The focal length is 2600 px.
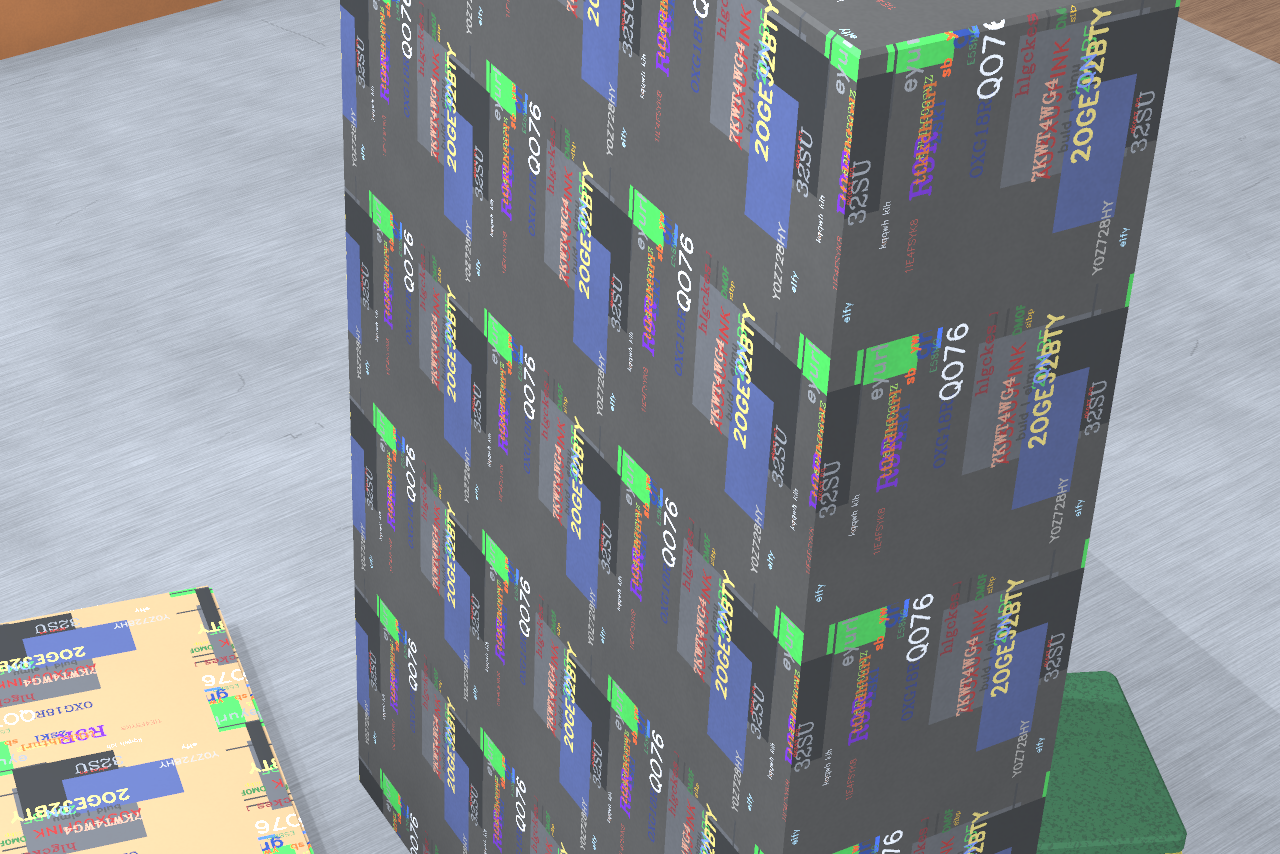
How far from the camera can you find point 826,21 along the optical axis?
1.276ft

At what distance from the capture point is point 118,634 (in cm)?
69.2

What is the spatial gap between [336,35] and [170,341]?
0.238m

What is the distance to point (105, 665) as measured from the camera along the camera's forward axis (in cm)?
68.1

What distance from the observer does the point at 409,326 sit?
0.562 metres

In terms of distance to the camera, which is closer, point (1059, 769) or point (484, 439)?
point (484, 439)

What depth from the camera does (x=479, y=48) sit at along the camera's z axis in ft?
1.625

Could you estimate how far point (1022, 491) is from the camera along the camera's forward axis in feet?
1.476

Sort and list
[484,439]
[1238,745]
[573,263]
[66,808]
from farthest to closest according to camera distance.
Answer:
[1238,745], [66,808], [484,439], [573,263]

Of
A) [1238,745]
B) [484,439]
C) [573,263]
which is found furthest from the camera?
[1238,745]

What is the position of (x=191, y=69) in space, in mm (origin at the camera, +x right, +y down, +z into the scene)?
(-175, -140, 1014)

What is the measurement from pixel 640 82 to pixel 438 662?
0.652ft

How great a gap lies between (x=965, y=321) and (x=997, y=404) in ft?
0.068

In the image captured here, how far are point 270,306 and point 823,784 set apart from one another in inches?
17.58

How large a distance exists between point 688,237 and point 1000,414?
6.1 centimetres

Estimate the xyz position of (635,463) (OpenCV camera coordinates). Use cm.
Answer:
(-0.1, 0.7, 48.1)

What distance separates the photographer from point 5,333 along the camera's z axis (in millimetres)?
847

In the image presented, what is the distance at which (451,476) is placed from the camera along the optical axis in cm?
56.3

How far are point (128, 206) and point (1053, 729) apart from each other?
52.1 centimetres

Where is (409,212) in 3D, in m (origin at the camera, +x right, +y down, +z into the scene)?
(-0.049, -0.045, 0.546)

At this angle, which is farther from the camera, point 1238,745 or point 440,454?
point 1238,745

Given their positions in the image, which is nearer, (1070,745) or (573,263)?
(573,263)

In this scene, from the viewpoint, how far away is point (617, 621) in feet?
1.658
